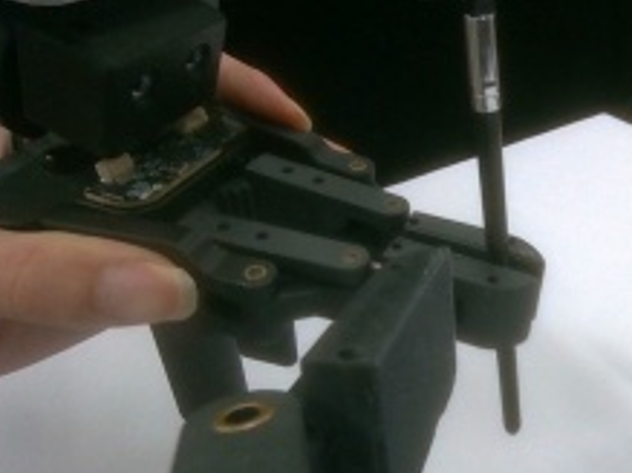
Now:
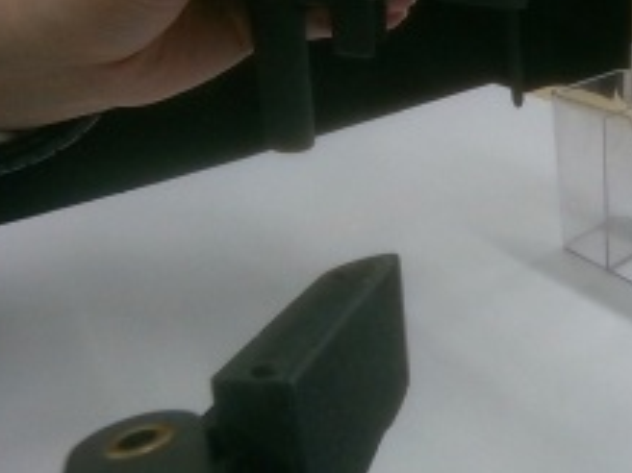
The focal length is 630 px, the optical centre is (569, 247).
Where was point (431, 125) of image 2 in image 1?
[538, 173]
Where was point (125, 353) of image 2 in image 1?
out of view
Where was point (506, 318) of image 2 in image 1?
out of view
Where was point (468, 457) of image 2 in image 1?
out of view
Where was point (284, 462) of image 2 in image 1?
on the gripper
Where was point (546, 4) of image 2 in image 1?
out of view
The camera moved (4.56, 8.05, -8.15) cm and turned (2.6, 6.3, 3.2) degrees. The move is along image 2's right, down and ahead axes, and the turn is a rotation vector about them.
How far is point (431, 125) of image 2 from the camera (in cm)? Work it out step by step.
Same point in image 1: (538, 173)
Lens distortion: small
With the camera's turn undone = (538, 173) rotated by (-2.6, -6.3, -3.2) degrees = (465, 205)
Shift in y = 205 - 125 = 80 px
Pixels from centre = 205 - 247 = -42 px
Depth = (focal length * move down - pixels from centre * move ahead) / shift = (630 * 8.05 - (-42) * (-8.15)) / 80 = (5071.5 - 342.3) / 80 = 4729.2 / 80 = 59.1 cm
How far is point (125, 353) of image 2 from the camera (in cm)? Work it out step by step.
Same point in image 1: out of view, so can't triangulate
Depth by eye ~ 32.4 cm
